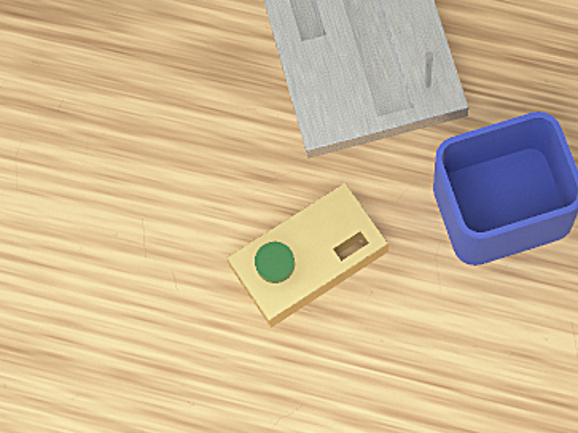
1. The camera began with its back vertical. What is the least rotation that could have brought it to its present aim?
71 deg
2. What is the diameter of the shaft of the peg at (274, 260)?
3 centimeters
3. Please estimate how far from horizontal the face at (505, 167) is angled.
0 deg
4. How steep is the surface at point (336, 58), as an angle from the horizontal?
0 deg
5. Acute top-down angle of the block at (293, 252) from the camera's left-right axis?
33 deg
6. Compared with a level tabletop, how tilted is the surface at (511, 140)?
90 deg
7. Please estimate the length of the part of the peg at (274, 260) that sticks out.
1 centimeter
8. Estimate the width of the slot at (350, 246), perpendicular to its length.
1 centimeter
